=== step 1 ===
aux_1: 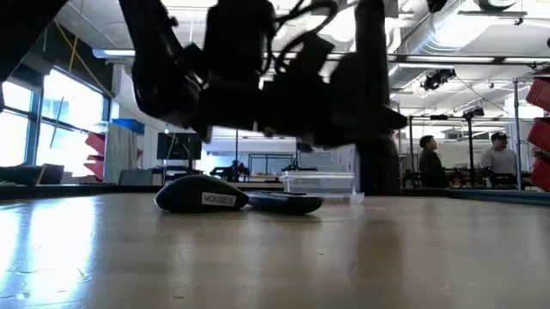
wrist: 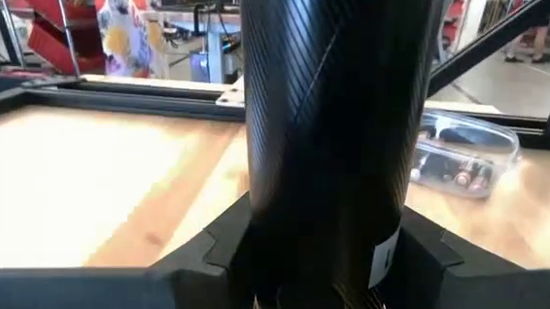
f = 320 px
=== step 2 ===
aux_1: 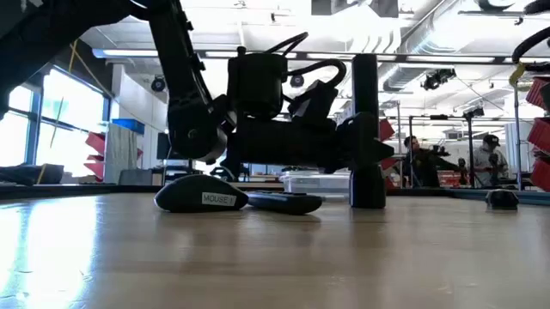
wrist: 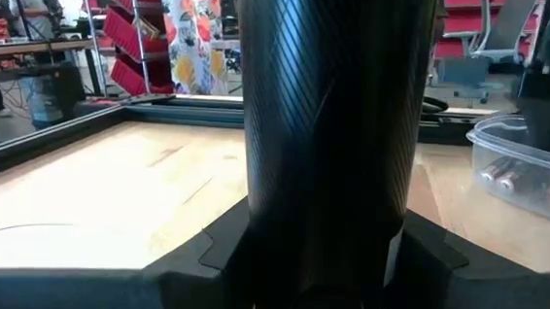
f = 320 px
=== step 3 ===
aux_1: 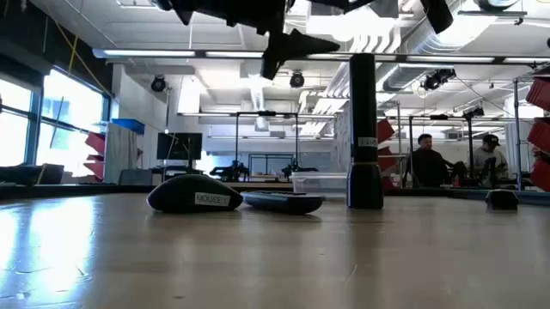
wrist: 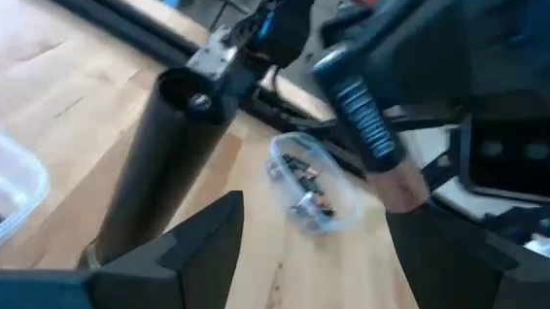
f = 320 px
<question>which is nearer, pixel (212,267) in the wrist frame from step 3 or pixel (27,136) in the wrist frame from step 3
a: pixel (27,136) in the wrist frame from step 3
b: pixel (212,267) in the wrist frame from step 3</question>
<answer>b</answer>
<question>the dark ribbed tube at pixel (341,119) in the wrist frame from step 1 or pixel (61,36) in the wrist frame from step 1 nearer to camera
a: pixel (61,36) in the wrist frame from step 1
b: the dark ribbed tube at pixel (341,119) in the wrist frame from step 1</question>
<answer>b</answer>
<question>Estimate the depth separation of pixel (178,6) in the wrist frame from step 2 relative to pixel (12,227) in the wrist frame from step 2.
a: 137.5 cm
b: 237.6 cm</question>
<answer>b</answer>
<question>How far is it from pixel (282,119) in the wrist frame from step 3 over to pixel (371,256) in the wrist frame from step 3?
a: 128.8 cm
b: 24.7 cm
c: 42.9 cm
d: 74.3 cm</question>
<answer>b</answer>
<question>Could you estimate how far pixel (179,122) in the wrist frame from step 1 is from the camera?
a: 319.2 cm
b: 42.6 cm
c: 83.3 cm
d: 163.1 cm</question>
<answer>b</answer>
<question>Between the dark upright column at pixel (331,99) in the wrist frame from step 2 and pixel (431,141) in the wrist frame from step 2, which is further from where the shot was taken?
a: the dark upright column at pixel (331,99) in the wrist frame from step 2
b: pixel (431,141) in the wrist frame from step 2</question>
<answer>b</answer>
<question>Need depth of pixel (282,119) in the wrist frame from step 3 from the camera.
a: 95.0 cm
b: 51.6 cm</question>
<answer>b</answer>
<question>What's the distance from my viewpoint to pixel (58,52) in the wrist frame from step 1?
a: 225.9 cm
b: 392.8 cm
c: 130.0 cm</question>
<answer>a</answer>
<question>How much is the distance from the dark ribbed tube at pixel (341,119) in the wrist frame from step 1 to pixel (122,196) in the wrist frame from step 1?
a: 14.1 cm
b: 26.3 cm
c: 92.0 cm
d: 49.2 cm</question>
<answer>b</answer>
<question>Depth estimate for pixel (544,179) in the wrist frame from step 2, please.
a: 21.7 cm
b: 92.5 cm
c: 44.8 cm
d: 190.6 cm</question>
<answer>a</answer>
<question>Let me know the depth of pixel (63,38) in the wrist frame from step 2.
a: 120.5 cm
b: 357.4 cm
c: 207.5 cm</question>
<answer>b</answer>
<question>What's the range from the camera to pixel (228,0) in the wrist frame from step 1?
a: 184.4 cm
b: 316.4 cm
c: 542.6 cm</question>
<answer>a</answer>
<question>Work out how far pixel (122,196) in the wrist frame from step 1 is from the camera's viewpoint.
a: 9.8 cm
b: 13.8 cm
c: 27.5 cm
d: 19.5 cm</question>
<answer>c</answer>
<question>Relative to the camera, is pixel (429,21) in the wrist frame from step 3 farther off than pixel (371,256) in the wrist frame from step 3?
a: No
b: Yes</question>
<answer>a</answer>
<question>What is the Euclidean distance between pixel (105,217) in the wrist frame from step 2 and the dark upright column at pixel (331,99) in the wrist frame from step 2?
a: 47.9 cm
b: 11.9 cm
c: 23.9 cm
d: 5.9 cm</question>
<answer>c</answer>
